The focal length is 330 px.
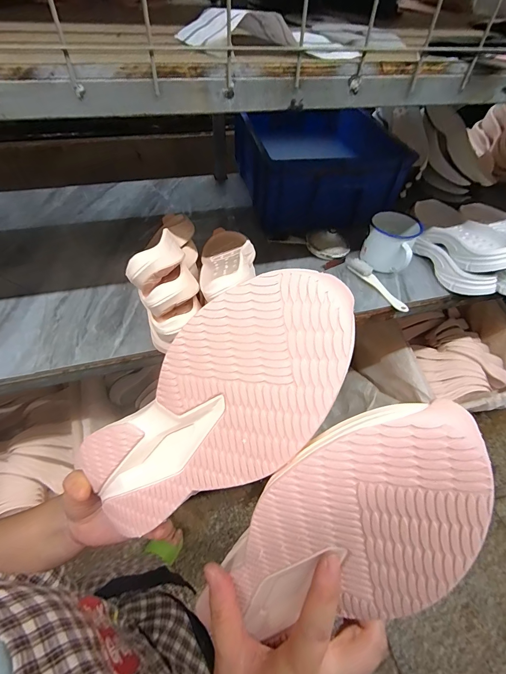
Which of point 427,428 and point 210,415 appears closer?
point 427,428

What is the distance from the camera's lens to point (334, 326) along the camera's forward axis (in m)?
0.186

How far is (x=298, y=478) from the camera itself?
0.596 ft

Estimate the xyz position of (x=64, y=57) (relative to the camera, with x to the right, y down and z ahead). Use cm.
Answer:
(-15.3, -22.7, 26.9)

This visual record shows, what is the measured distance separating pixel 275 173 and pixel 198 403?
0.690 metres

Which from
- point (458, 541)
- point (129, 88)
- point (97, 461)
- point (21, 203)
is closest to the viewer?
point (458, 541)

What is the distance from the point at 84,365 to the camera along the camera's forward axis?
55.1 centimetres

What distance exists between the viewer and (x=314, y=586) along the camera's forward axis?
18.5 cm

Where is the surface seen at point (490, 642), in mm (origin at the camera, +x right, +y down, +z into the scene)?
(749, 965, 1049)

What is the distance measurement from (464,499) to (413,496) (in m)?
0.024

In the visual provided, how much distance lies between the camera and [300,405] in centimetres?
18.6

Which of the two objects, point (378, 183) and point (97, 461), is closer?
point (97, 461)

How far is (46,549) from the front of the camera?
316mm

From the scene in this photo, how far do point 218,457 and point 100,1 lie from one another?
2.418ft

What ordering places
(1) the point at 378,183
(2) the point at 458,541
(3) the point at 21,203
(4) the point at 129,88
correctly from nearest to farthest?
(2) the point at 458,541 < (4) the point at 129,88 < (1) the point at 378,183 < (3) the point at 21,203

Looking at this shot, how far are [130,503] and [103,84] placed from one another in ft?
1.136

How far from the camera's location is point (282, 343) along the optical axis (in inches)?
7.43

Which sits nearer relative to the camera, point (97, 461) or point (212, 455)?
point (212, 455)

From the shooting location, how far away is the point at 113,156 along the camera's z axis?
1493 mm

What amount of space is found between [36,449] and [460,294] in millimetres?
1238

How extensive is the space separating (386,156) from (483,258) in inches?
11.63

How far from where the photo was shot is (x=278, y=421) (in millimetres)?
189

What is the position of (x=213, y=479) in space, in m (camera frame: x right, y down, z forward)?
(-0.025, 0.090, 0.209)
